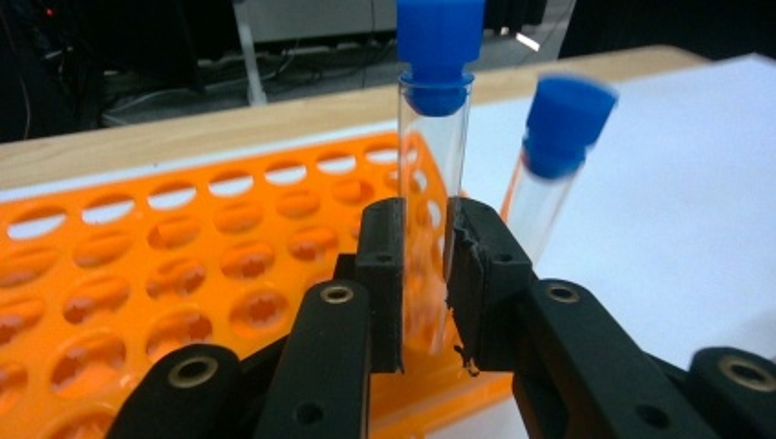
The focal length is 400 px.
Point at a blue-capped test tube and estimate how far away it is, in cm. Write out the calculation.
Location: (571, 105)
Edges: (510, 228), (582, 80)
Span in the image = √((582 - 510)² + (228 - 80)²) = 165 px
Physical span ≈ 3.5 cm
Distance = focal length · physical span / span in the image = 400 · 3.5 / 165 = 8.5 cm
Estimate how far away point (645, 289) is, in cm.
19.1
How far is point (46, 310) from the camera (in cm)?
11.7
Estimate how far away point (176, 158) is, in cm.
28.5
